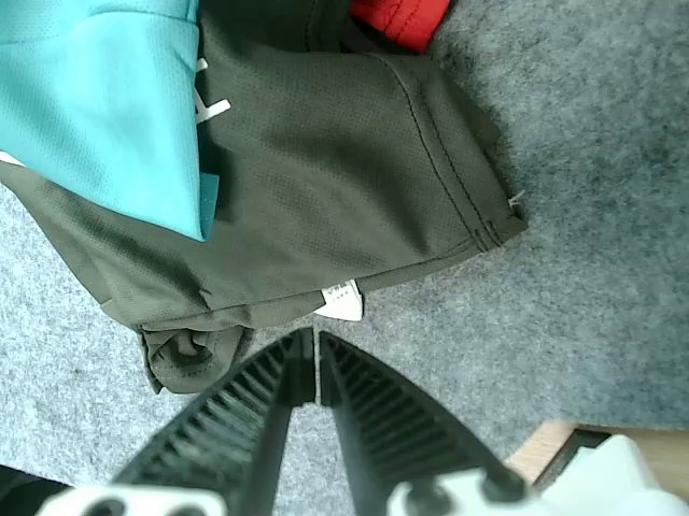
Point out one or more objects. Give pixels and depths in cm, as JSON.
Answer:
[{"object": "olive shirt", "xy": [300, 194], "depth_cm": 18.0}]

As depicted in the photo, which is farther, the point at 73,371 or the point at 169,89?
the point at 73,371

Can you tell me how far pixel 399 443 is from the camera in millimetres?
88

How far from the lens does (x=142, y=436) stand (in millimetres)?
289

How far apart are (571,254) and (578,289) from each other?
0.57 inches

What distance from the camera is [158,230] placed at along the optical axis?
21.8 cm

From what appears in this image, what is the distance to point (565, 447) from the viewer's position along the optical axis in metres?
0.202

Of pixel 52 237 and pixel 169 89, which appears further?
pixel 52 237

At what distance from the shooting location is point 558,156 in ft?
0.636

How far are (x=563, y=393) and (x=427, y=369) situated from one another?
0.056 meters

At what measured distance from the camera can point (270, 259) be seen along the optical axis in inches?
8.02

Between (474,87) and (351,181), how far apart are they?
73 millimetres

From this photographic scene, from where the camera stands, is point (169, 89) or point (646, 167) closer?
point (169, 89)

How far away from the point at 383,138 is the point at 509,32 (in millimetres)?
74

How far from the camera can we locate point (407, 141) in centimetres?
18.0

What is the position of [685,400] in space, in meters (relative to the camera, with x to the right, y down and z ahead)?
(0.129, 0.053, 0.183)

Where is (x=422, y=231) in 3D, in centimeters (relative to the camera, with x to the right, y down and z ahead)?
(3.2, -1.1, 19.3)

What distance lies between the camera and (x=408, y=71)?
0.170m
